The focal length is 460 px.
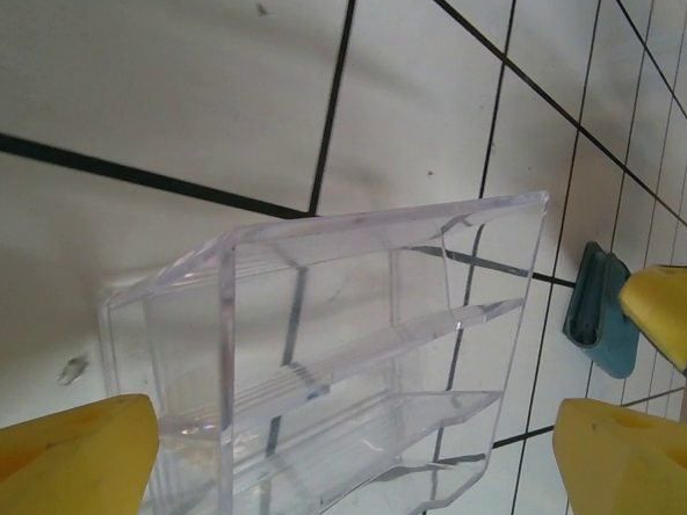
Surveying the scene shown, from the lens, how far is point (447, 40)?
7.51 inches

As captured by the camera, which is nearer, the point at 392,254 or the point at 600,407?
the point at 600,407

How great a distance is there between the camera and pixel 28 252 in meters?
0.101

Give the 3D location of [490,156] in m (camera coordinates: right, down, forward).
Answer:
(0.072, -0.050, 0.222)

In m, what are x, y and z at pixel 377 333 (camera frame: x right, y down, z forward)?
(0.014, 0.030, 0.182)

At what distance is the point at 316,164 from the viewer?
15.2cm

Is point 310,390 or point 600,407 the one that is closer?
point 600,407

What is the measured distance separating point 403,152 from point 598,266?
0.209 m

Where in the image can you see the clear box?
(330, 355)

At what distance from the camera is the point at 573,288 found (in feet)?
1.028

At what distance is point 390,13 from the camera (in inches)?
6.56

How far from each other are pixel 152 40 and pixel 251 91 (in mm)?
29

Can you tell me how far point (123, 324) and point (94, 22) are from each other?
0.072m

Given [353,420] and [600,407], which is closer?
[600,407]

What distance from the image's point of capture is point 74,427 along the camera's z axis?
77 mm

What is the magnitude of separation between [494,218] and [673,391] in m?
0.522

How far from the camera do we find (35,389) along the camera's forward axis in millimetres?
105

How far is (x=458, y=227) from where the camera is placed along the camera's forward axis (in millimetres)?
211
